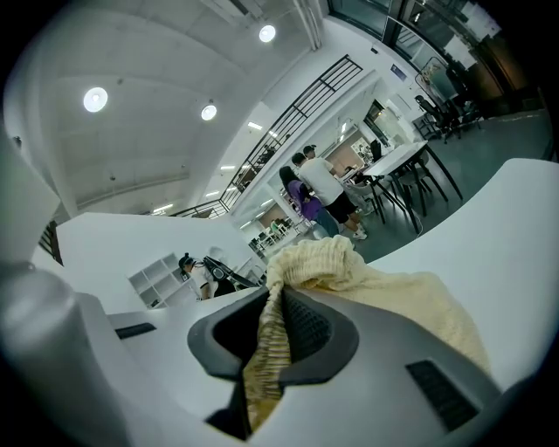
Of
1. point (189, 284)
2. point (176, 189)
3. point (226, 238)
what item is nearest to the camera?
point (189, 284)

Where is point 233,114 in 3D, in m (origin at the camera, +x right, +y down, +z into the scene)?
(-1.701, -4.186, 4.283)

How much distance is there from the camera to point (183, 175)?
6.062m

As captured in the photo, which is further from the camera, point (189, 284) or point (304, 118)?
point (304, 118)

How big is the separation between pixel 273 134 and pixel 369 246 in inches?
193.98

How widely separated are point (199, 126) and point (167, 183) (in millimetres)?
3449

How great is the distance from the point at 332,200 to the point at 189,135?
5.819 m

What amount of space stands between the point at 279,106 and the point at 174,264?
5.844 meters

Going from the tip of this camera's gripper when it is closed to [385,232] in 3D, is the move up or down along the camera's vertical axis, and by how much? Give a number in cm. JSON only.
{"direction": "down", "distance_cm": 11.6}

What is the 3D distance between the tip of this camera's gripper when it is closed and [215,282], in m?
1.744

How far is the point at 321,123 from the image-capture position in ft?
11.530

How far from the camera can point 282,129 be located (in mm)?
4324

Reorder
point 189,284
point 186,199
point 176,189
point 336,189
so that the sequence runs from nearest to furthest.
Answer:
1. point 336,189
2. point 189,284
3. point 176,189
4. point 186,199

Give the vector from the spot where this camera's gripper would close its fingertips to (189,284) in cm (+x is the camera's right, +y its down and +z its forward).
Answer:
(-169.0, 119.6, 206.9)

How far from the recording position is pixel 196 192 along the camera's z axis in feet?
24.972

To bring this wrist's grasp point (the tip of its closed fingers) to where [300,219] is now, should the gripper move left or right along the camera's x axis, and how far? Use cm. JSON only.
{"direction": "right", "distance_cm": 90.8}

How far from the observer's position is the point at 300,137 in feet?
12.931

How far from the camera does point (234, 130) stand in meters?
5.035

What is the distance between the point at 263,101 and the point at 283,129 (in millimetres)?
1511

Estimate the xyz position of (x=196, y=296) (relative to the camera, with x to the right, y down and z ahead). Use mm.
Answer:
(-1562, 1491, 2158)

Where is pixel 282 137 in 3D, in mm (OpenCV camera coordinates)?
(214, -3046, 4390)

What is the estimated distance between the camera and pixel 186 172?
19.600 ft

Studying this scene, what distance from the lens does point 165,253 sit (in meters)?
2.162

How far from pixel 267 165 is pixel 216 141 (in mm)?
2869

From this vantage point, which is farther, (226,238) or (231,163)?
(231,163)

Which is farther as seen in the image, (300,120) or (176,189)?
(176,189)

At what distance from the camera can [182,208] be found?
7.516 meters
